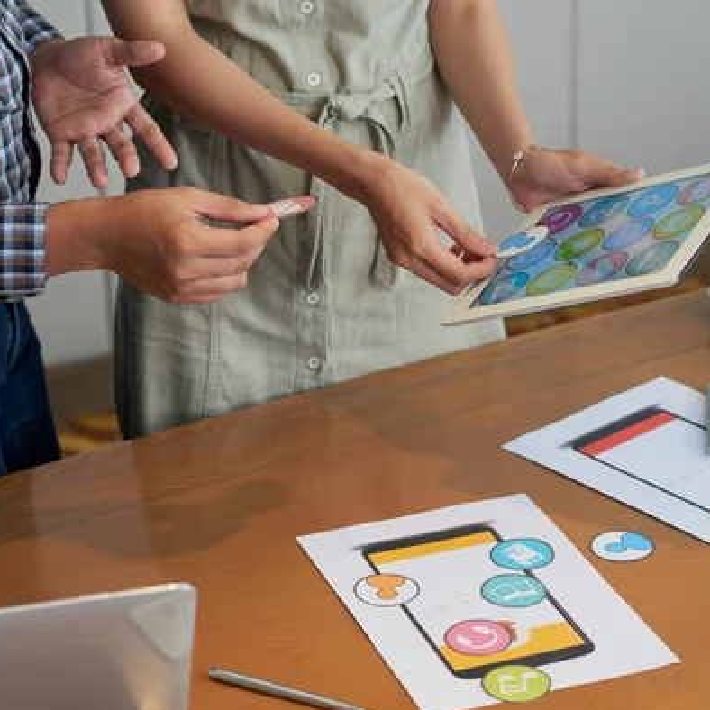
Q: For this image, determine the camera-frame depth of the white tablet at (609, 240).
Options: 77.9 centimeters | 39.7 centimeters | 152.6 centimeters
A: 152.6 centimeters
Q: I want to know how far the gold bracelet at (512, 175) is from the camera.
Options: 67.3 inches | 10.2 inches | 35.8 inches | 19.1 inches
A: 67.3 inches
